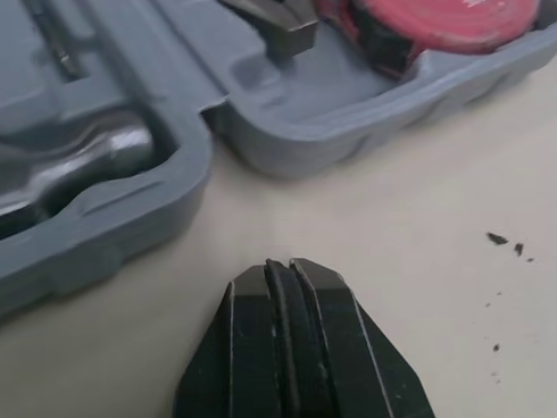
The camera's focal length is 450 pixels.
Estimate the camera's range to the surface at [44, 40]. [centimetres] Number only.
11.2
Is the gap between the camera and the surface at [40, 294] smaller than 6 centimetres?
no
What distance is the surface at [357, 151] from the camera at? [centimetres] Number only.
11.6
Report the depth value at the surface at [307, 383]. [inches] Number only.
2.4
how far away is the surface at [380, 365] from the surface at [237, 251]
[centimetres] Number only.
4.8
